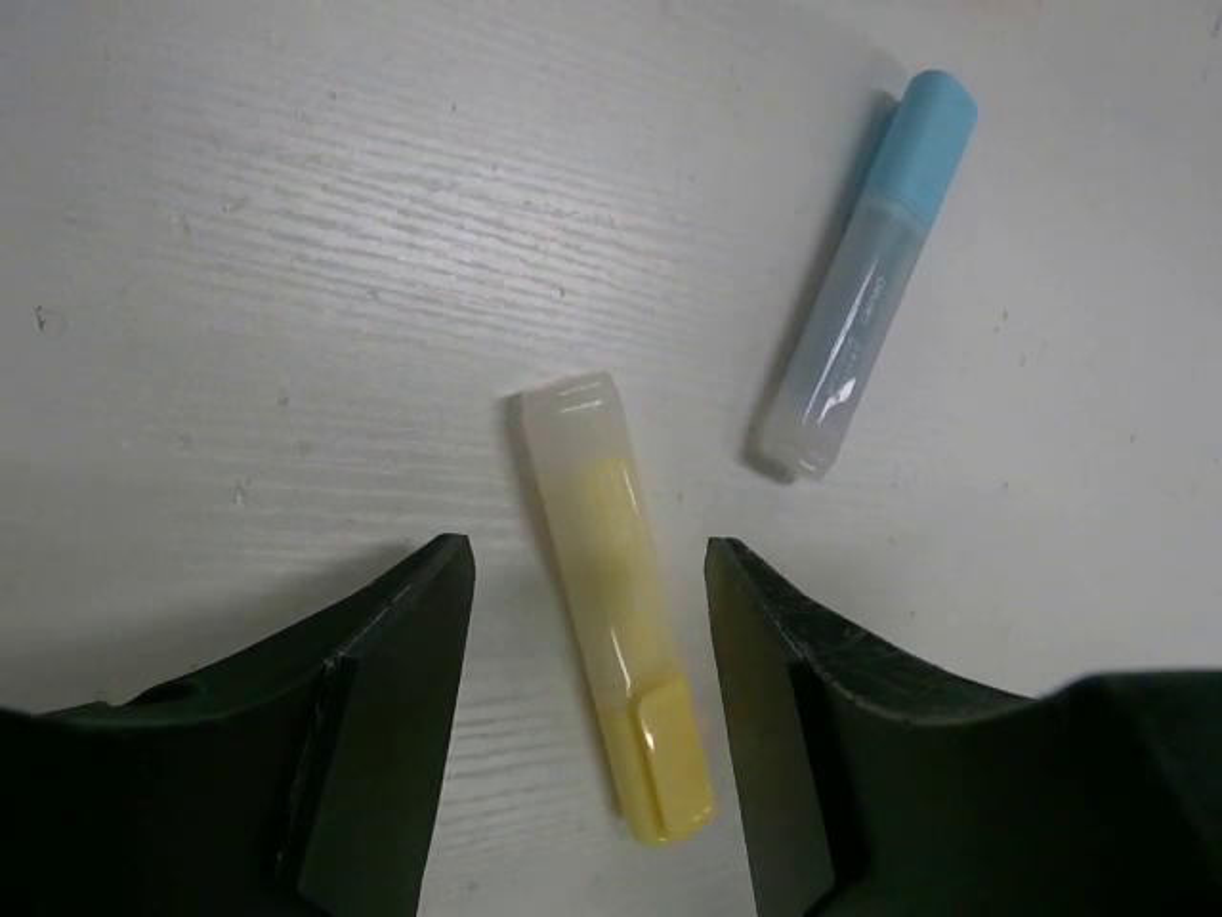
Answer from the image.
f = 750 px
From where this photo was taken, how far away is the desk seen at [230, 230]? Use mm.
I'd estimate 136 millimetres.
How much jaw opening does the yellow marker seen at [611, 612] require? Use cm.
Probably around 2.4 centimetres.
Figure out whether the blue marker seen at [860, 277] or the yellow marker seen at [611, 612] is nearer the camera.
It's the yellow marker.
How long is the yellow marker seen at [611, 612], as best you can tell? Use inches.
About 4.5 inches.
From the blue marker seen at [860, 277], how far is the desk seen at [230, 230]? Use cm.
15.0 centimetres or so.
